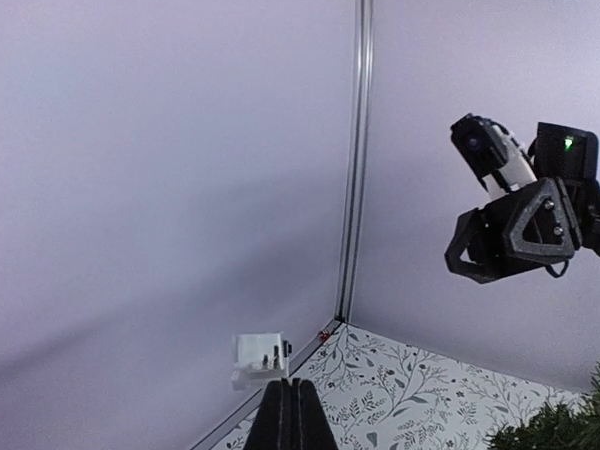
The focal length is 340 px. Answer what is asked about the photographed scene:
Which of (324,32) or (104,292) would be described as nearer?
(104,292)

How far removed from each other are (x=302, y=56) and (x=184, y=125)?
0.26 m

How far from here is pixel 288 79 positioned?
1.577ft

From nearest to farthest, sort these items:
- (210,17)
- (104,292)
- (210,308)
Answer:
(104,292) → (210,17) → (210,308)

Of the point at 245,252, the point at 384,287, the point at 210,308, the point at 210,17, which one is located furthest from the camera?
the point at 384,287

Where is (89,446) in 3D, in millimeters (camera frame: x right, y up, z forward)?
(-246, -264, 291)

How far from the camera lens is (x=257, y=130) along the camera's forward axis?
45.0cm

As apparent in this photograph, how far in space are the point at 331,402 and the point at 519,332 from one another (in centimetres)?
43.8

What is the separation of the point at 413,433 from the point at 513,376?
28.7 cm

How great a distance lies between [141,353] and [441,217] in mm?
595

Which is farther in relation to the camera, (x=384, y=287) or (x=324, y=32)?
(x=384, y=287)

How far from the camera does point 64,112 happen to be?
0.753 ft

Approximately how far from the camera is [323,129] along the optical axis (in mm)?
596

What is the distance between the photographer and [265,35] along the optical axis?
1.369 feet

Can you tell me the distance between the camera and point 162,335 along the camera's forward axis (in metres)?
0.38

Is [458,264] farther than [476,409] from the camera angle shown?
No

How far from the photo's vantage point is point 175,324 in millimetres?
394

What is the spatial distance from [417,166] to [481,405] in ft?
1.62

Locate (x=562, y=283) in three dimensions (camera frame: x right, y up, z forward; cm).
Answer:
(53.6, -12.0, 54.9)

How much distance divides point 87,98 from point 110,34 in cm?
6.4

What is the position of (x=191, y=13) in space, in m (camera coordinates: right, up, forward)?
(-0.117, 0.231, 0.309)

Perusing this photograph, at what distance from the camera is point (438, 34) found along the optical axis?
562 millimetres

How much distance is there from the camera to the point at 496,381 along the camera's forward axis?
0.58m
